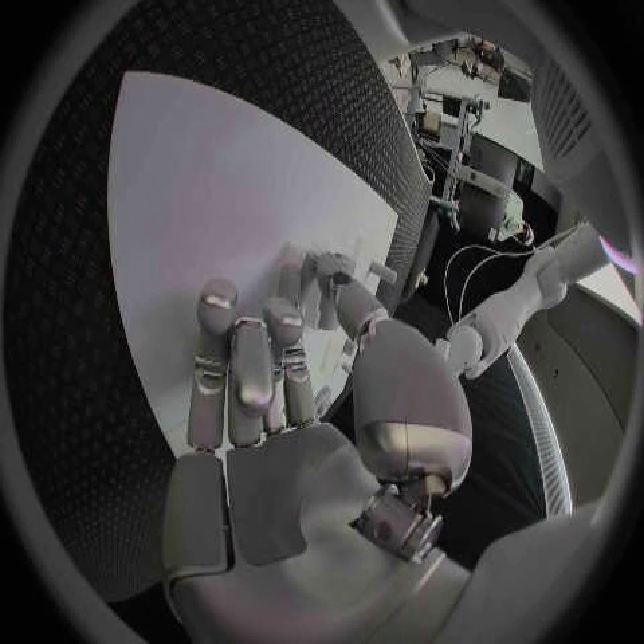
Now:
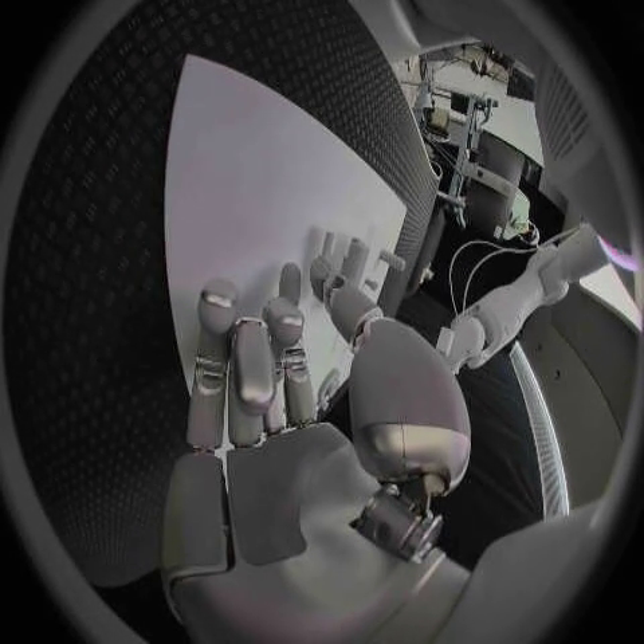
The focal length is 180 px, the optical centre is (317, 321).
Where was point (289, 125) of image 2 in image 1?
[261, 134]
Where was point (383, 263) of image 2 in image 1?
[373, 276]
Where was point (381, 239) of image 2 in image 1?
[370, 251]
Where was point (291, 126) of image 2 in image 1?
[264, 136]
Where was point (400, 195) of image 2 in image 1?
[391, 201]
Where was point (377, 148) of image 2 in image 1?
[366, 155]
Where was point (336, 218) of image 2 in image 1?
[319, 231]
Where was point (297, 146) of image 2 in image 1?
[271, 157]
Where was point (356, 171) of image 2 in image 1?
[341, 179]
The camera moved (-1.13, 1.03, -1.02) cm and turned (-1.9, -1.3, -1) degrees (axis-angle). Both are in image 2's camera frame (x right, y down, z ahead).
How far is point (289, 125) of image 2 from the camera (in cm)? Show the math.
Match in image 1: (261, 134)
Lens distortion: too large to triangulate
Depth ≈ 9.0 cm
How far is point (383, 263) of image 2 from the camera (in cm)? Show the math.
Match in image 1: (373, 276)
Lens distortion: too large to triangulate
Depth ≈ 32.7 cm
